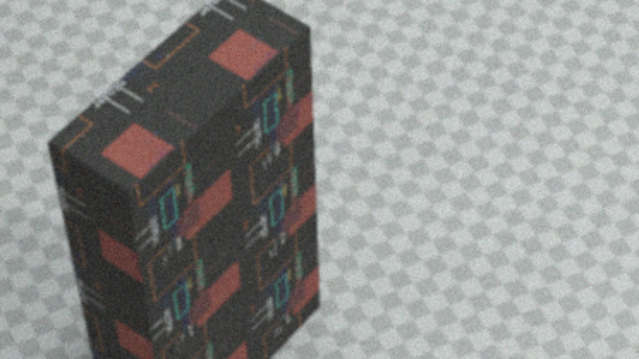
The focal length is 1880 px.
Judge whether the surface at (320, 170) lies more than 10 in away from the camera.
yes
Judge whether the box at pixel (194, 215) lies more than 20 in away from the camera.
yes
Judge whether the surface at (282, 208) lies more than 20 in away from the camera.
yes
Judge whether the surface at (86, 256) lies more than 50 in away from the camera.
no
